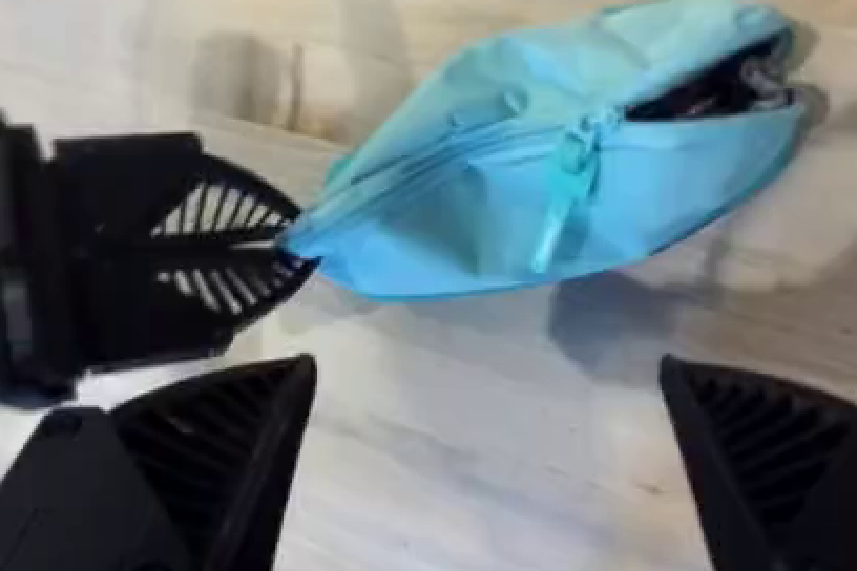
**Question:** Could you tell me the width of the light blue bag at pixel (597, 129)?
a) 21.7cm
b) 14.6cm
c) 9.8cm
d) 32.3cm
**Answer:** c

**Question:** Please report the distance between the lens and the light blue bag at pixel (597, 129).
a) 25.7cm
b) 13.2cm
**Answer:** a

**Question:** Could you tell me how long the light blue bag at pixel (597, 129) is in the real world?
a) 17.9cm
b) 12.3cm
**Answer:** a

